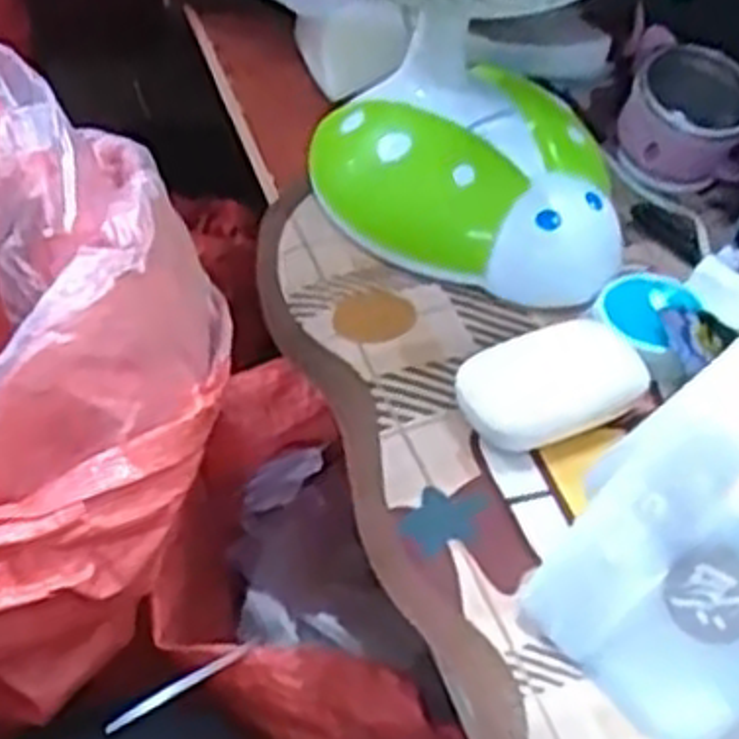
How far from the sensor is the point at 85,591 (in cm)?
52.7

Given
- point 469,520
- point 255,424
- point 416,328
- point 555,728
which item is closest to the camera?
point 555,728

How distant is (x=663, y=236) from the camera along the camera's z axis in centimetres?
71.7

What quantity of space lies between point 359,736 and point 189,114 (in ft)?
3.528

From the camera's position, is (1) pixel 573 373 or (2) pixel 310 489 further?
(2) pixel 310 489

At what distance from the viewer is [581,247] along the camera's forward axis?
66.2 cm

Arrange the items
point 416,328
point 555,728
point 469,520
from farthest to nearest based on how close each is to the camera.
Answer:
point 416,328, point 469,520, point 555,728

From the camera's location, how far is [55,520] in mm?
522

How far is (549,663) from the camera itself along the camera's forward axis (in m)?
0.522

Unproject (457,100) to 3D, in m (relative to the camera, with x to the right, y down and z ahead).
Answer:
(0.048, -0.150, 0.701)

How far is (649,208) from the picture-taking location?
722 millimetres

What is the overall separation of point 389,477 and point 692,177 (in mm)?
302

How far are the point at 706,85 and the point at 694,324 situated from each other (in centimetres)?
18.3

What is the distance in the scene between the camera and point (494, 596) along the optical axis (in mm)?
542

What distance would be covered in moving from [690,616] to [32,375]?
29.1 centimetres

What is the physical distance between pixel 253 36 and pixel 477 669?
1.529 ft

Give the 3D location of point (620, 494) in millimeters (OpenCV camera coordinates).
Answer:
(103, 52, 521)

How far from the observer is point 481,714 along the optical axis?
0.506 m

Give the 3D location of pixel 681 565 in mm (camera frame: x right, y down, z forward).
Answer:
(125, 79, 508)

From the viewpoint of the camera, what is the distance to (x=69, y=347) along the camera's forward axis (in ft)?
1.720

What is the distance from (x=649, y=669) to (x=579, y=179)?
0.909 ft

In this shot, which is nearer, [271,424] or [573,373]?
[573,373]

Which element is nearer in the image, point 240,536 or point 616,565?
point 616,565
